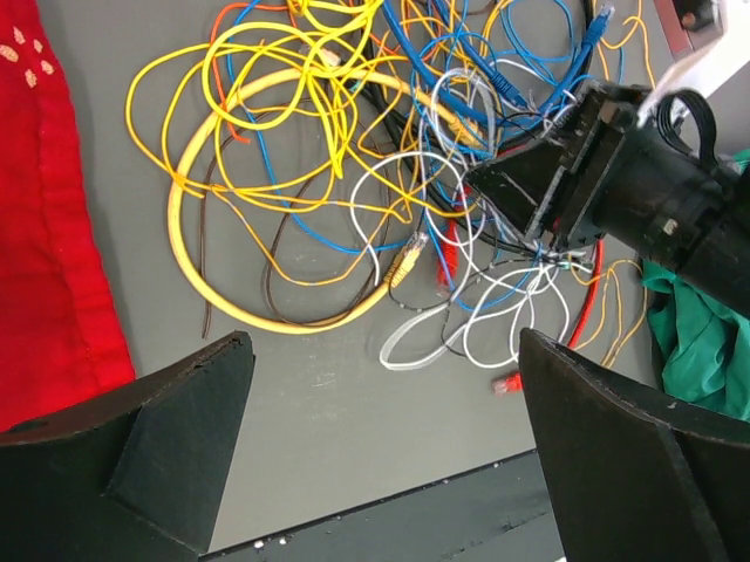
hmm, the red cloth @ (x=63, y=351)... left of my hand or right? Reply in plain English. With respect to the fingers, the red cloth @ (x=63, y=351) is located on the left.
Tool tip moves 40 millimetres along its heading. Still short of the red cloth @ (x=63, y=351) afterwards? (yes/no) No.
